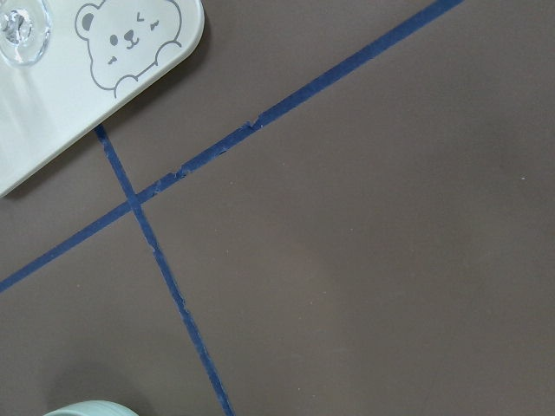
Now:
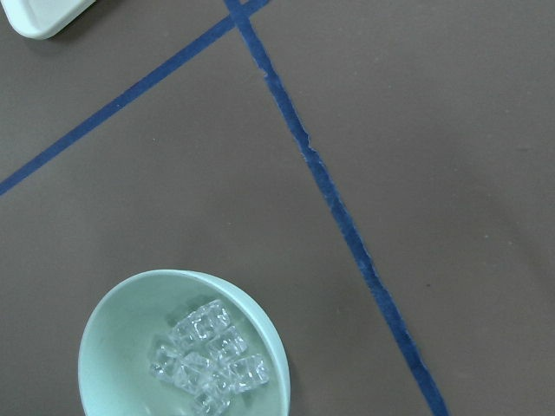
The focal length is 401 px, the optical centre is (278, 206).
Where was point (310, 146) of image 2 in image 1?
[184, 308]
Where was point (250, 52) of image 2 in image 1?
[142, 231]
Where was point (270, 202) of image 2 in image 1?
[159, 344]
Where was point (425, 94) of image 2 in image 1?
[259, 282]
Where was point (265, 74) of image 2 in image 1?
[153, 250]
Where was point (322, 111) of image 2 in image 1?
[192, 283]
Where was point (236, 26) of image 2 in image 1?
[132, 210]
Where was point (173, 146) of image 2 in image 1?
[92, 292]
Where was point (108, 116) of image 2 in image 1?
[46, 262]
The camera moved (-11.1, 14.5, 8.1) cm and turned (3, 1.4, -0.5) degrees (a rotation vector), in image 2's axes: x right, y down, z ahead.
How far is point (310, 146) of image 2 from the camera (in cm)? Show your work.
Same point in image 1: (184, 308)
Lens distortion: small
Corrected for the turn = (184, 308) rotated by (-3, -1.4, 0.5) degrees = (171, 330)
Disparity in y = 330 − 146 = 184 px
Pixels from centre = 330 − 206 = 124 px
Depth = (focal length × move down − pixels from centre × move ahead) ÷ disparity = (401 × 14.5 − 124 × 8.1) ÷ 184 = (5814.5 − 1004.4) ÷ 184 = 4810.1 ÷ 184 = 26.1 cm
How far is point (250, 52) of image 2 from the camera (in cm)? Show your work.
Same point in image 1: (142, 231)
Lens distortion: small
Corrected for the turn = (142, 231) rotated by (-3, -1.4, 0.5) degrees = (130, 251)
Disparity in y = 251 − 52 = 199 px
Pixels from centre = 251 − 206 = 45 px
Depth = (focal length × move down − pixels from centre × move ahead) ÷ disparity = (401 × 14.5 − 45 × 8.1) ÷ 199 = (5814.5 − 364.5) ÷ 199 = 5450 ÷ 199 = 27.4 cm
